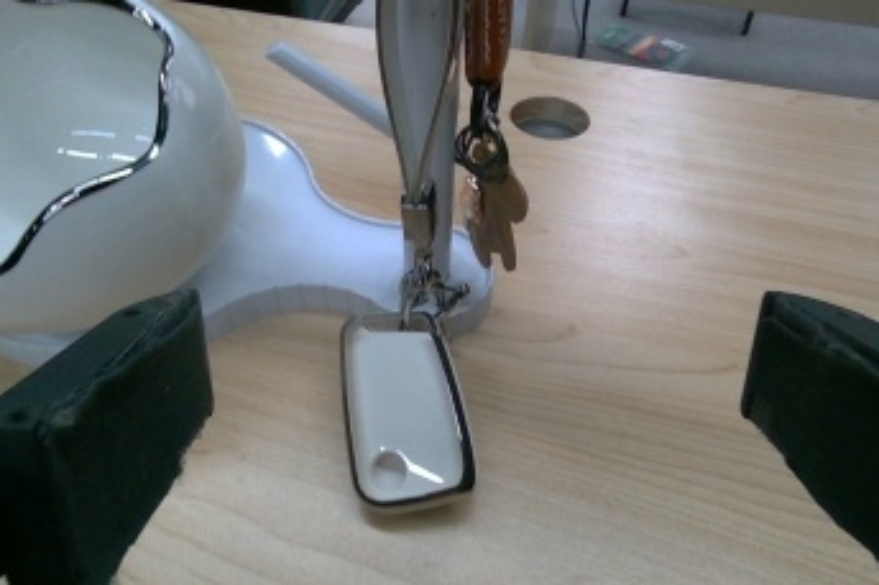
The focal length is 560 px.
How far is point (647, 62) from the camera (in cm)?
171.4
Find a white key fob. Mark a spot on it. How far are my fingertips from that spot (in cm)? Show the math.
Where the fingertips would meet: at (474, 310), depth ≈ 11.2 cm
White key fob: at (405, 415), depth ≈ 19.2 cm
Forward = object depth - fingertip depth = 19.2 - 11.2 = 8.0 cm
Right of the fingertips ≈ -1.8 cm
Down from the fingertips ≈ 4.1 cm
Straight-line distance = √(forward² + right² + down²) = √(8.0² + (-1.8)² + 4.1²) = 9.2 cm
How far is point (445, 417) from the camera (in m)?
0.191
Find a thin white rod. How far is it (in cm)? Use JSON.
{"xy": [318, 80], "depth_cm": 17.7}
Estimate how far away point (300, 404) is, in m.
0.212
